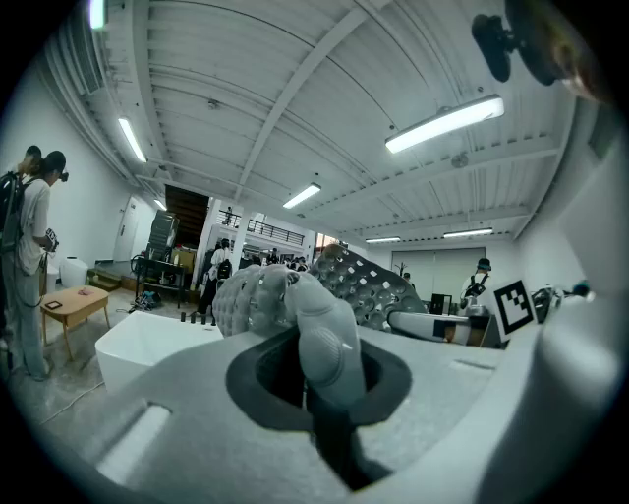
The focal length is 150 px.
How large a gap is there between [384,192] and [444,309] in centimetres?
415.1

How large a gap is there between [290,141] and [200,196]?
3.03m

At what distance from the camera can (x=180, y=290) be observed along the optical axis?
239.3 cm

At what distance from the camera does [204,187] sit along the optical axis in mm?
2823

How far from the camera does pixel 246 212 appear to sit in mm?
3445

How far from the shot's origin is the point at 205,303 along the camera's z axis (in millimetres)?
2267

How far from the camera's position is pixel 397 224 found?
375.0 centimetres

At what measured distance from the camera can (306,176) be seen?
2.42 metres

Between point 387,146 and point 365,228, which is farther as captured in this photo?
point 365,228

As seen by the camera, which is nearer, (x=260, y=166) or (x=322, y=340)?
(x=322, y=340)

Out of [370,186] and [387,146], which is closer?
[387,146]

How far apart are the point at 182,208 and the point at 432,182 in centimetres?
555.1

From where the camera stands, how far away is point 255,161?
2.13 m

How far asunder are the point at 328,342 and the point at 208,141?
9.099ft

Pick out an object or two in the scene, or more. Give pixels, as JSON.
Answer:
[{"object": "bath mat", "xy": [363, 288]}]

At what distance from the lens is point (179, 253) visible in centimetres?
257.2

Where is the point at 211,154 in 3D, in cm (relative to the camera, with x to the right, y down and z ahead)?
(-169.2, -158.6, 192.0)

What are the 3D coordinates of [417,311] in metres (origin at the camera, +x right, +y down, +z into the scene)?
(0.136, 0.081, 0.164)
